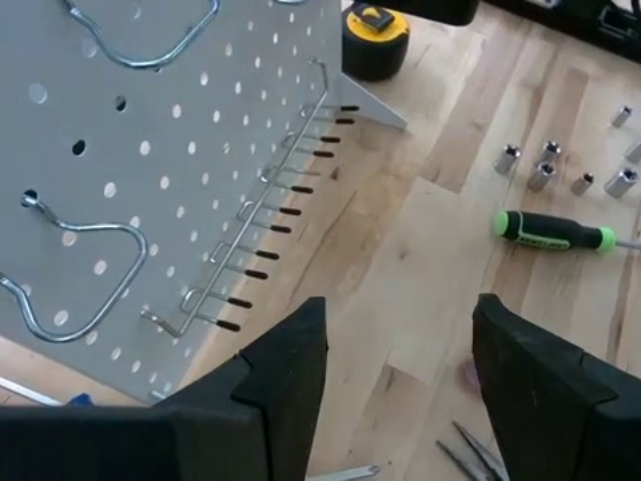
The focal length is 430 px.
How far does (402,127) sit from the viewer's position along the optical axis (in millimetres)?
447

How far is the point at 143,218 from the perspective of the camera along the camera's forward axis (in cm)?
21.5

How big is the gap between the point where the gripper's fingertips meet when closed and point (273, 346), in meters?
0.04

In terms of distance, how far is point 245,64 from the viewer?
25.5 centimetres

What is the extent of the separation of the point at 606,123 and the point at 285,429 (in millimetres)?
548

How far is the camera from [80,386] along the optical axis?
1.051 feet

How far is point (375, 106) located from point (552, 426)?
40.6 cm

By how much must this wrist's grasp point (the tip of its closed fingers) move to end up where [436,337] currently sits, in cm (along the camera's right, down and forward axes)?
(7.2, 5.8, 23.3)

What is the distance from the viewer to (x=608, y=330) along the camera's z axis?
347mm

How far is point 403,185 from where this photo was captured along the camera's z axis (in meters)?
0.41

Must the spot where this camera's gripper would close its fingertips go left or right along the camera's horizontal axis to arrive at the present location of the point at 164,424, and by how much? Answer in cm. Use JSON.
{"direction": "left", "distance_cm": 3.4}

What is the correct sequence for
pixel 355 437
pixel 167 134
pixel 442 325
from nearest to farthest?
pixel 167 134, pixel 355 437, pixel 442 325

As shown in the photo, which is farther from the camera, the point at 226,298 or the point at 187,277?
the point at 226,298

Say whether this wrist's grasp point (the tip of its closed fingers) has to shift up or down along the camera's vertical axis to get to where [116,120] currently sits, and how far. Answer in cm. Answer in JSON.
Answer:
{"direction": "up", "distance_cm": 6.7}

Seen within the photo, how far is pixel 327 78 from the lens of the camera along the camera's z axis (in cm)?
38.1

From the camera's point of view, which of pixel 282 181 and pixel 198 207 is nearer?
pixel 198 207

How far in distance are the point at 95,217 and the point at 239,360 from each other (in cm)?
14.1

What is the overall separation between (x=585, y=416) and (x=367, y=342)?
287 mm

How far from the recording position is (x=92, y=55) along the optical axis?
16.0cm

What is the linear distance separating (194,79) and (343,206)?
0.21 metres

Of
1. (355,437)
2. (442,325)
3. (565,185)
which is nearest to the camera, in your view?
(355,437)

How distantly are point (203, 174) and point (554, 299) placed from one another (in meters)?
0.30

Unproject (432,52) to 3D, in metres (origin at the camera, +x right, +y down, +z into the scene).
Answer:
(0.134, -0.226, 0.510)

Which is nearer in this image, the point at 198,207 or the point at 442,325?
the point at 198,207

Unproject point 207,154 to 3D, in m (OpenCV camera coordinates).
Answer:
(-0.062, -0.048, 0.249)

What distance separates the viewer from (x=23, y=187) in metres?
0.15

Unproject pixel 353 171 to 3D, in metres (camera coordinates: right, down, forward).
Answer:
(0.032, -0.066, 0.418)
